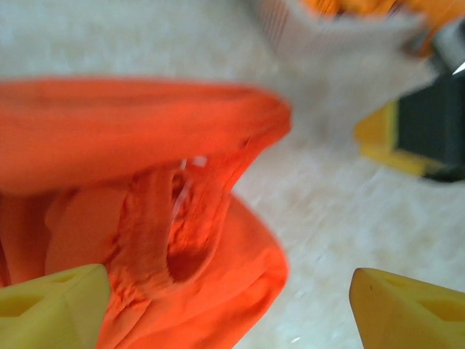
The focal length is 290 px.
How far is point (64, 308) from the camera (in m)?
0.070
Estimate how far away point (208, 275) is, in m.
0.238
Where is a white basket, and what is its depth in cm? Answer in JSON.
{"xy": [299, 33], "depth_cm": 37.3}
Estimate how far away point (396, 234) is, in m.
0.378
